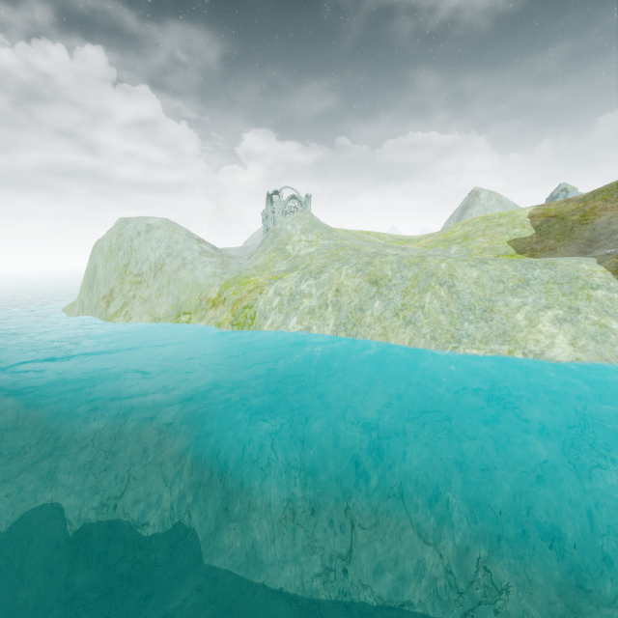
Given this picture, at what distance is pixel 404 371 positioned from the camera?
13.2 meters

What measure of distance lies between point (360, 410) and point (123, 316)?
66.1 feet

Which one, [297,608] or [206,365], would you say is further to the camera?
[206,365]

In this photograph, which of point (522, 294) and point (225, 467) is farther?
point (522, 294)

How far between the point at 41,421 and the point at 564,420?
25.5m

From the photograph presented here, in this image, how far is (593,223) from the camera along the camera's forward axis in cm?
1998

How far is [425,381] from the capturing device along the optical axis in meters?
12.5

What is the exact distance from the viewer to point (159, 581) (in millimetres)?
12062

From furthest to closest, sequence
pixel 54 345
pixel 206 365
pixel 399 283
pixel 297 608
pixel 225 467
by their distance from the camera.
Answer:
1. pixel 54 345
2. pixel 206 365
3. pixel 399 283
4. pixel 225 467
5. pixel 297 608

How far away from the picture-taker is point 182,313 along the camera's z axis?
22.2 meters

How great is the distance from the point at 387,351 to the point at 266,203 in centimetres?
4750

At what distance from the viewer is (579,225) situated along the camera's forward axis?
20.5 meters

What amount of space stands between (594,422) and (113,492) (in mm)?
19392

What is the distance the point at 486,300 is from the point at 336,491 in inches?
412

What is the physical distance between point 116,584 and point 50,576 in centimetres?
282

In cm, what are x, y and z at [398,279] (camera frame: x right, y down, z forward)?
(477, -157, 1652)

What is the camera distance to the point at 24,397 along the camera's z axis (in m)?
19.9

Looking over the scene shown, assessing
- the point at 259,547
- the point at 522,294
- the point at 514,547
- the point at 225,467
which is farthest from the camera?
the point at 522,294

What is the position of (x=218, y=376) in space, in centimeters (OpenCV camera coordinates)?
(-496, 369, 1697)

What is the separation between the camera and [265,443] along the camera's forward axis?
1208 cm

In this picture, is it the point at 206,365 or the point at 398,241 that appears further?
the point at 398,241

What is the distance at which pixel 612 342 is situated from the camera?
37.2 feet

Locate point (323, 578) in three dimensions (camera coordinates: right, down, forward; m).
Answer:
(0.48, 8.60, 9.84)
